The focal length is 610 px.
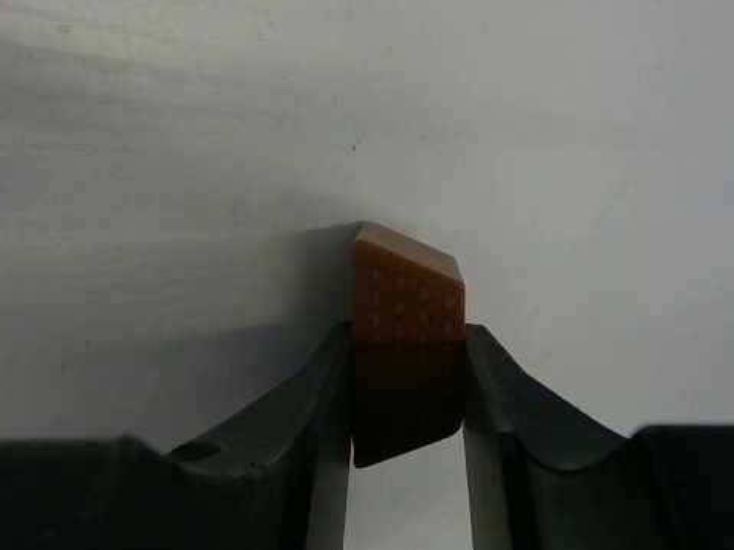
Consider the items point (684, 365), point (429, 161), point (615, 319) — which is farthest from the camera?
point (684, 365)

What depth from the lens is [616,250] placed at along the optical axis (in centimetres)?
22.0

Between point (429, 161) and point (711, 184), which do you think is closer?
point (429, 161)

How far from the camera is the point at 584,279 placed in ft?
0.69

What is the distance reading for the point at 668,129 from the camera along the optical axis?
0.22 m

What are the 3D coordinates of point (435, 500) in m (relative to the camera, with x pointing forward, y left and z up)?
(0.190, -0.022, -0.070)

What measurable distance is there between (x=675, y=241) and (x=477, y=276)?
12.1 cm

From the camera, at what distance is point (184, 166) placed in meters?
0.12

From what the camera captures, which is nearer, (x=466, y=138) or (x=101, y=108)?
(x=101, y=108)

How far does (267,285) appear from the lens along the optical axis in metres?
0.14

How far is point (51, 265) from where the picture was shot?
0.358ft

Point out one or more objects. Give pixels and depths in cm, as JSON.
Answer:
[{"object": "orange-brown block", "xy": [408, 285], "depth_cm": 12.9}]

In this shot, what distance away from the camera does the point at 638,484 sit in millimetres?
40

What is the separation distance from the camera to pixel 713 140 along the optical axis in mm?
245

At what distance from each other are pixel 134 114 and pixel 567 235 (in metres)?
0.14

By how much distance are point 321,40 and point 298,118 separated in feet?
0.06

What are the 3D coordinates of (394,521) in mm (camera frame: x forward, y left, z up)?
(180, -8, -73)

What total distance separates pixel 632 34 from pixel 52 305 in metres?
0.19
